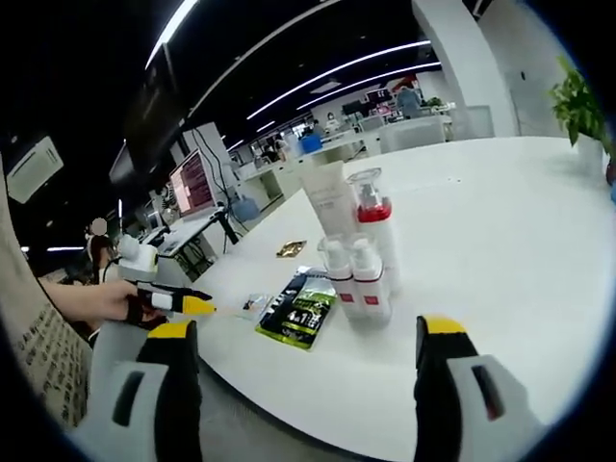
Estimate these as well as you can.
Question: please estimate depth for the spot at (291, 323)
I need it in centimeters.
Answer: 27.5 cm

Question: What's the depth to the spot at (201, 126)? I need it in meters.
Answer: 3.653 m

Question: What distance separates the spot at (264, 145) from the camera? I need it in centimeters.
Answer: 487.6 cm

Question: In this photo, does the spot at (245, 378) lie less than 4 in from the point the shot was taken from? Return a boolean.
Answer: false

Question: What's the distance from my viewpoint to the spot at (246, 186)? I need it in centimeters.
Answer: 355.7 cm

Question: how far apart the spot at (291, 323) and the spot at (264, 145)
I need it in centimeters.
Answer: 527.2 cm

